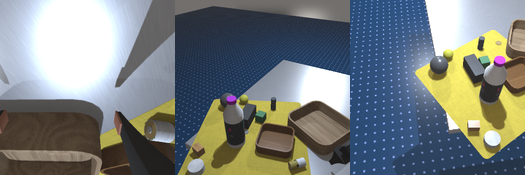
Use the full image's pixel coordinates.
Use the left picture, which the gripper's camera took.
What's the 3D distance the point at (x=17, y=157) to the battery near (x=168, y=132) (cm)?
27.8 centimeters.

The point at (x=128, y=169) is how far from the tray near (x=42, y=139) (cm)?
25.5 centimeters.

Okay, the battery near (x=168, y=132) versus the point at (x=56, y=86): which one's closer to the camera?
The point at (x=56, y=86).

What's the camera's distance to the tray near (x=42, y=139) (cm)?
18.3 centimeters.

